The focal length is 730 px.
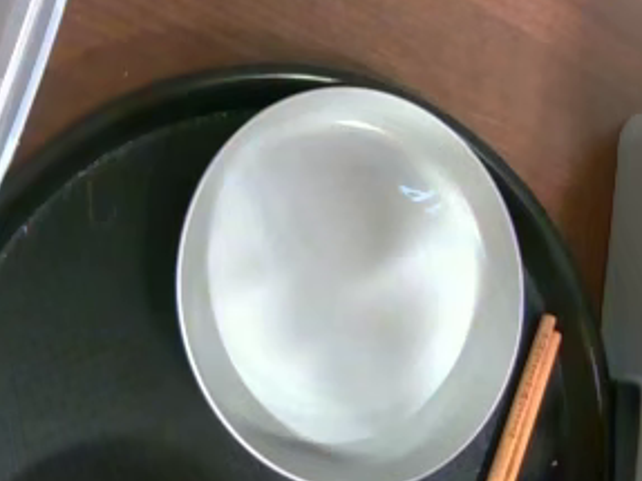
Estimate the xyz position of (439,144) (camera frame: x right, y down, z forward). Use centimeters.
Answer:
(5.9, -4.8, 37.4)

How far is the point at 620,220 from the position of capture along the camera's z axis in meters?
0.458

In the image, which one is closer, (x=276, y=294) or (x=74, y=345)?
(x=74, y=345)

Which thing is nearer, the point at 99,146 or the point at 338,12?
the point at 99,146

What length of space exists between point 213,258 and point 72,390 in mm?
83

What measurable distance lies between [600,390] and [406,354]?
12.2 cm

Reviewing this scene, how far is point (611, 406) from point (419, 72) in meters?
0.215

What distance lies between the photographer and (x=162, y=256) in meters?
0.314

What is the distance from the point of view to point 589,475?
1.323 ft

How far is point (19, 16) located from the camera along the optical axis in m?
0.207

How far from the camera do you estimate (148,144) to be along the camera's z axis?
1.033ft

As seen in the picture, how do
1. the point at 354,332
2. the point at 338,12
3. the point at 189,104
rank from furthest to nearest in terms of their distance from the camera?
the point at 338,12 → the point at 354,332 → the point at 189,104

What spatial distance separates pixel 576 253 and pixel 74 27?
30.5 cm

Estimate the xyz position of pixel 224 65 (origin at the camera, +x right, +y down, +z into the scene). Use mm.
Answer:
(-43, -76, 326)

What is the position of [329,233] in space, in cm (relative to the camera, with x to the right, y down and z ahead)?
(0.4, -0.3, 35.5)

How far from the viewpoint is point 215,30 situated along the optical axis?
1.131 ft

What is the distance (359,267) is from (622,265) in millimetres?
185

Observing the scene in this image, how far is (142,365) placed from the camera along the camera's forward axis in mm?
303

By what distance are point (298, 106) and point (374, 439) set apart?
16.4cm

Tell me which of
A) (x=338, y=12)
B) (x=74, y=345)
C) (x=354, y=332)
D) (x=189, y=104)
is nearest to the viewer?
(x=74, y=345)

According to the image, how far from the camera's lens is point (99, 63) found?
315mm

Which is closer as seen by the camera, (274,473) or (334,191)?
(274,473)

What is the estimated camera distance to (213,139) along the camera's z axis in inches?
13.05
